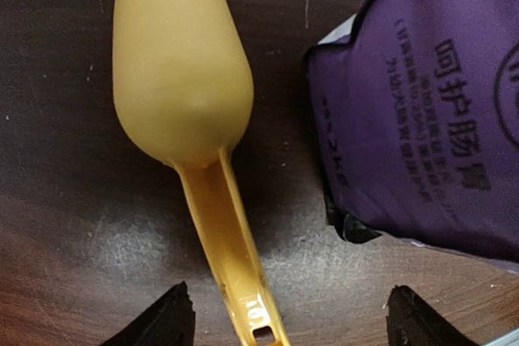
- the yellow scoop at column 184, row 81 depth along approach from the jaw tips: 3.5 cm
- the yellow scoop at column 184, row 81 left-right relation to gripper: Left
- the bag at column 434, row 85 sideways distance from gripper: Right 3.3 cm
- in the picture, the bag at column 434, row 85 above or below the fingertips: Above
